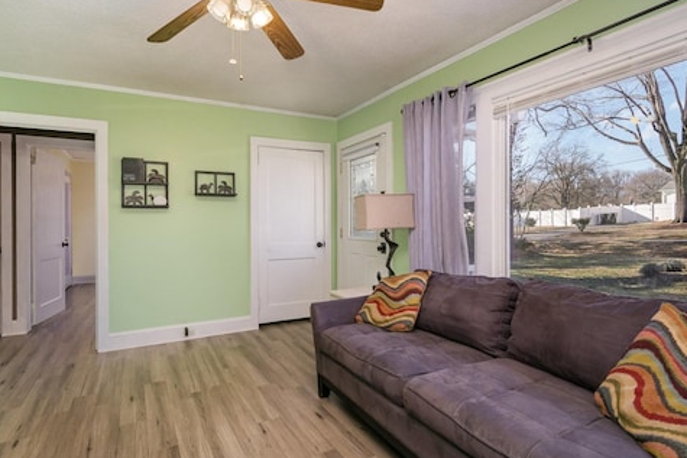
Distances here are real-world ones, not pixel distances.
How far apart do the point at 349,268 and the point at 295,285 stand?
678mm

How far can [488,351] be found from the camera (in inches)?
77.4

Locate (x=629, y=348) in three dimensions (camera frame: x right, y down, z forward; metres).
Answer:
(1.09, 0.46, 1.39)

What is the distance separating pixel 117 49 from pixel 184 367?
2.53 meters

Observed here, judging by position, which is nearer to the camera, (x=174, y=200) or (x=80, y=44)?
(x=80, y=44)

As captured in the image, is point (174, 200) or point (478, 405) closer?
point (478, 405)

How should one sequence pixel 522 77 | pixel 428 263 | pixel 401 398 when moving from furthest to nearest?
1. pixel 428 263
2. pixel 522 77
3. pixel 401 398

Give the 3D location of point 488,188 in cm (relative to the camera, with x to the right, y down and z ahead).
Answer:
(105, -29, 270)

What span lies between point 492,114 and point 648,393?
6.61ft

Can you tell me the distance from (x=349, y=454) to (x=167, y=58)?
3061 mm

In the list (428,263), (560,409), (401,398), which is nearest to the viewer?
(560,409)

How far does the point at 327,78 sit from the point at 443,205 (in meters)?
1.59

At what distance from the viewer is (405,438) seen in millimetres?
1645

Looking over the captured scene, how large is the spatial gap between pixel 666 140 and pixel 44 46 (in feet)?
13.1

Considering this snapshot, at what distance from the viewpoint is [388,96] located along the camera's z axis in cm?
369

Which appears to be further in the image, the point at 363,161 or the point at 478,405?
the point at 363,161

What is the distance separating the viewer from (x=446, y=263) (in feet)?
9.20

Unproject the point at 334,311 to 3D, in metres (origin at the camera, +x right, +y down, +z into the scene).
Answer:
(-0.06, 0.59, 2.56)

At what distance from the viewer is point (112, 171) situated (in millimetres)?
3489

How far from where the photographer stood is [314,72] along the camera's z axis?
324 centimetres

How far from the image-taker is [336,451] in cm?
188

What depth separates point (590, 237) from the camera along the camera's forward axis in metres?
2.25

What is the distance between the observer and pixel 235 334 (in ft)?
12.9
